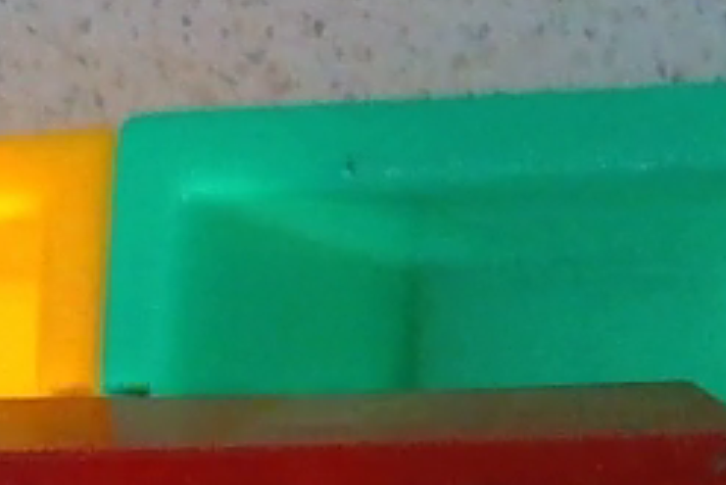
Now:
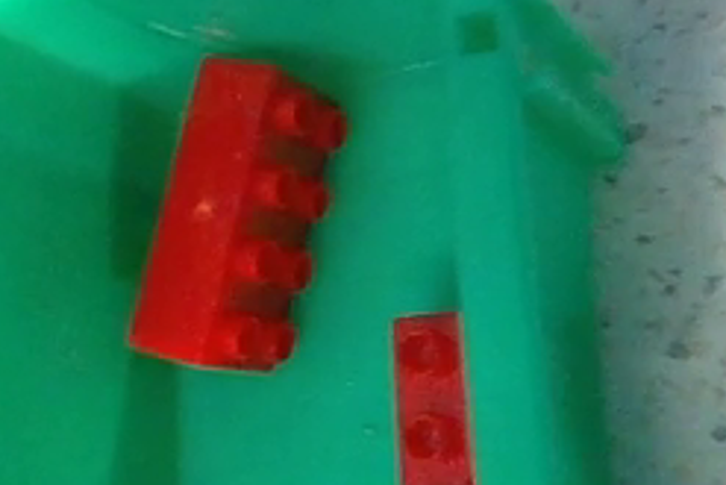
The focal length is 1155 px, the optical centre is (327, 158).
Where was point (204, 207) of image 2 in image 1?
out of view
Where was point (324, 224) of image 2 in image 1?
out of view
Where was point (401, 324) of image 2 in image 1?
out of view
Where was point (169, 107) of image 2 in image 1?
[423, 273]
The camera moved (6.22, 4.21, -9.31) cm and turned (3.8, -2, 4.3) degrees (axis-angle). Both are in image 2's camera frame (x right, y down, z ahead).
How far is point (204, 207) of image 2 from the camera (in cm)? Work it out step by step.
Match in image 1: out of view, so can't triangulate
Depth ≈ 24.1 cm
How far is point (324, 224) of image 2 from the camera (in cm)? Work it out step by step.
Match in image 1: out of view, so can't triangulate
Depth ≈ 26.2 cm
